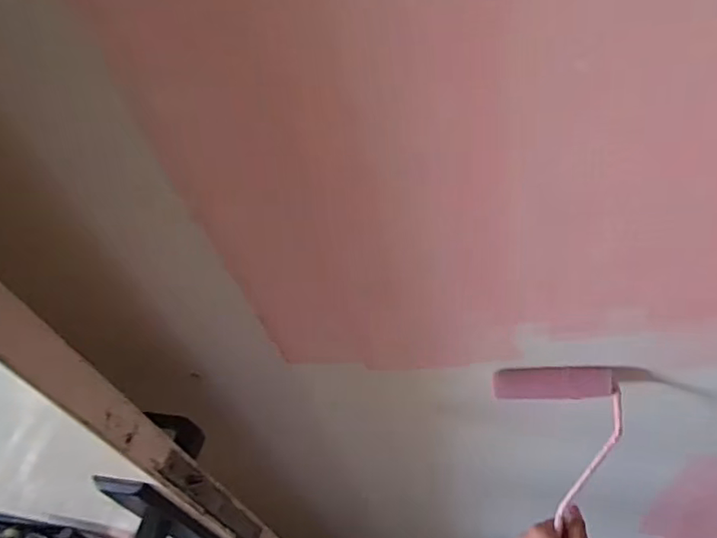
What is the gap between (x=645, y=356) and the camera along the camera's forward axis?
0.513m

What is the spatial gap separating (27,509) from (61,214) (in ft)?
1.578

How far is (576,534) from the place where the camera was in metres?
0.525

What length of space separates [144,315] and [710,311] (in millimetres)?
561

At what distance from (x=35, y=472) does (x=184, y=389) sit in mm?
243

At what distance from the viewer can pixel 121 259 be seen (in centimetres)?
61.5

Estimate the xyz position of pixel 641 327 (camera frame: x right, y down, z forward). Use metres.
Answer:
(0.243, 0.051, 0.478)

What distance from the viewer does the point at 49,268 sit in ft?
1.786

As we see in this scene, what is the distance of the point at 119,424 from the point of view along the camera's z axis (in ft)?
1.473

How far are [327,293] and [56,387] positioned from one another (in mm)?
227

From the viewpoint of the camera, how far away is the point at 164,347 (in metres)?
0.698

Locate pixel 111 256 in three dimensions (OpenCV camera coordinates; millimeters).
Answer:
(-234, -6, 605)

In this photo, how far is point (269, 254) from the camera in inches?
20.37

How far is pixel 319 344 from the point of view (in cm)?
59.0

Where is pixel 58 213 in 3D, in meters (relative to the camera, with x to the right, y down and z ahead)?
(-0.249, -0.041, 0.539)

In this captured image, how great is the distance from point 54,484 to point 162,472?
1.363 feet

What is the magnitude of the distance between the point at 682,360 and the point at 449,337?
0.219 meters

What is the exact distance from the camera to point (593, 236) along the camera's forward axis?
409mm
